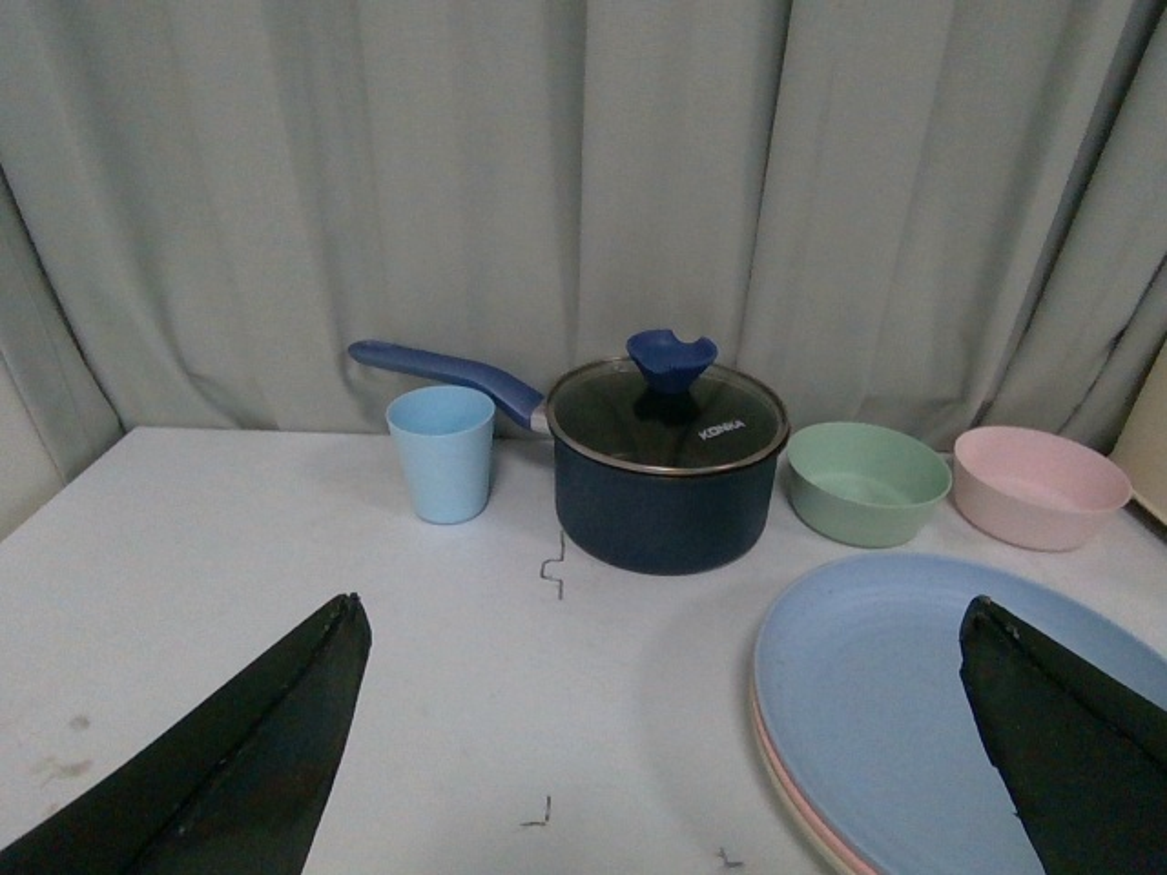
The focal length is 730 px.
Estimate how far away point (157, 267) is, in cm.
55.0
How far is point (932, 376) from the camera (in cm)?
59.6
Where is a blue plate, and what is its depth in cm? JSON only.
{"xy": [868, 720], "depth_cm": 38.3}
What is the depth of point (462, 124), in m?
0.481
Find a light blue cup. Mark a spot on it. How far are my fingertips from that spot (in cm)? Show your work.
Where the fingertips would meet: pixel (647, 601), depth ≈ 10.2 cm
Light blue cup: pixel (444, 473), depth ≈ 50.8 cm
Ahead = object depth - fingertip depth = 50.8 - 10.2 = 40.6 cm
Right of the fingertips ≈ -10.6 cm
Down from the fingertips ≈ -0.4 cm
Straight-line distance = sqrt(ahead^2 + right^2 + down^2) = sqrt(40.6^2 + (-10.6)^2 + (-0.4)^2) = 42.0 cm
